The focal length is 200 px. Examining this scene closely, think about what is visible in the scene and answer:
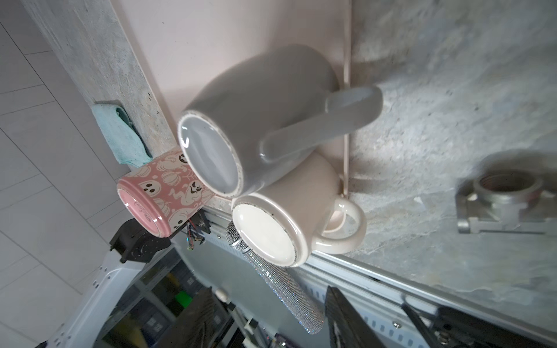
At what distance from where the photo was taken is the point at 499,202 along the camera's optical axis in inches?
4.40

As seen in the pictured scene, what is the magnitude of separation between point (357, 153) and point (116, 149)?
0.59 meters

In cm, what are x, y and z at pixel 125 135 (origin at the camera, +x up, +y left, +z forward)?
(11.1, 32.6, 44.5)

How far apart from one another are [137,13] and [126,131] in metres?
0.27

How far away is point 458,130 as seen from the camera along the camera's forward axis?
12.4cm

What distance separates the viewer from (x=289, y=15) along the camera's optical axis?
14.0cm

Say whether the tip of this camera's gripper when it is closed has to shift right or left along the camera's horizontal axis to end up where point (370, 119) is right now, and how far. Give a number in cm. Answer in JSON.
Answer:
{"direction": "right", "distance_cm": 5.8}

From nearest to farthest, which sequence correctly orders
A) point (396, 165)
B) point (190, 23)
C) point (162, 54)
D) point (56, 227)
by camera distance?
1. point (396, 165)
2. point (190, 23)
3. point (162, 54)
4. point (56, 227)

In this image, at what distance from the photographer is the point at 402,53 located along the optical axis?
4.70 inches

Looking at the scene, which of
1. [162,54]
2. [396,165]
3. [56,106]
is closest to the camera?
[396,165]

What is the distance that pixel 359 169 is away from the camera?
0.18 metres

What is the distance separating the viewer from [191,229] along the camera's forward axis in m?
0.47

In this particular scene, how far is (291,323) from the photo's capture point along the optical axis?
0.51 metres

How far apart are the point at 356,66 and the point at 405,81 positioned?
0.03 metres

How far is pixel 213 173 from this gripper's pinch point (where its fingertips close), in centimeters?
7.0

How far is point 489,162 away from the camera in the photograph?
12.4cm

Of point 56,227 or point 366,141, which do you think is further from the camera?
point 56,227

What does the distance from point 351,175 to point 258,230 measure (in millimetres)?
100

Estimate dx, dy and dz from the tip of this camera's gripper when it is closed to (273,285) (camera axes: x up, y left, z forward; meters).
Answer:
(-0.102, -0.009, 0.231)

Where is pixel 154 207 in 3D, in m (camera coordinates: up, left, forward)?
(-0.020, 0.125, 0.214)

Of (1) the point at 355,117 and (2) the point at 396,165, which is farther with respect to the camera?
(2) the point at 396,165

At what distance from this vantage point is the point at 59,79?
51.2cm

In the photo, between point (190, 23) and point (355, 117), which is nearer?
point (355, 117)

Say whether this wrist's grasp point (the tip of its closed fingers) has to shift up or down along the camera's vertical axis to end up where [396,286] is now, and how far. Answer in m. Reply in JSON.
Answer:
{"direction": "down", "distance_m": 0.057}

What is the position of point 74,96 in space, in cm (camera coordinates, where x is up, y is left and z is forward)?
(23.6, 53.3, 53.7)

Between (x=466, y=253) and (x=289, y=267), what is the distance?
9.35 inches
